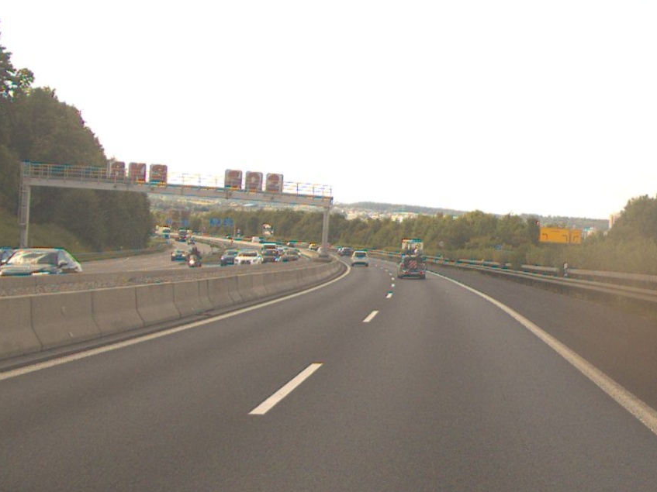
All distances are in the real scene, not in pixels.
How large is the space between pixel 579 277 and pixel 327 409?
4377 cm

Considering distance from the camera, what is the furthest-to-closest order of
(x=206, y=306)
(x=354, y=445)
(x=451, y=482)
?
(x=206, y=306), (x=354, y=445), (x=451, y=482)

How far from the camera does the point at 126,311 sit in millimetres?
26497

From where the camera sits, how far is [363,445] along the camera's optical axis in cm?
1041

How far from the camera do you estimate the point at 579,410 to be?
1280 centimetres

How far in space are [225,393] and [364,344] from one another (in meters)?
8.34

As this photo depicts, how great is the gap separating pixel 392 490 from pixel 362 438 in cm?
240

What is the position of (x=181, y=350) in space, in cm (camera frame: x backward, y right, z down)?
(-2076, -234, 162)

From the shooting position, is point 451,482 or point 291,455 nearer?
point 451,482

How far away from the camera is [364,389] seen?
47.8 ft

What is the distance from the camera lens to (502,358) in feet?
63.4

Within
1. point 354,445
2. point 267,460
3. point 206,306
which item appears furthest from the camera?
point 206,306

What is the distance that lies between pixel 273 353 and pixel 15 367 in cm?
421

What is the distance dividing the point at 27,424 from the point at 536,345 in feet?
39.5

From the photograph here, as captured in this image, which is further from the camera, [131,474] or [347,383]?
[347,383]

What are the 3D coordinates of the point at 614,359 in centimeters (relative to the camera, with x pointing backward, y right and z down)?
(-1887, 438, 167)

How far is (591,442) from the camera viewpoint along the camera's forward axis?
33.9 feet

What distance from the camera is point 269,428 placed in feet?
36.9

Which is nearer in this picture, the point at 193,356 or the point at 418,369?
the point at 418,369

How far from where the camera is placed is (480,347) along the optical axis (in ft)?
70.8

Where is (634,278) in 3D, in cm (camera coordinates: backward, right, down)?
(-4206, 1045, 105)

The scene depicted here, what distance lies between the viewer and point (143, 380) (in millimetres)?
15582

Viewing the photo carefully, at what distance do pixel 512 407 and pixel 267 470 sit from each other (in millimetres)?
4238
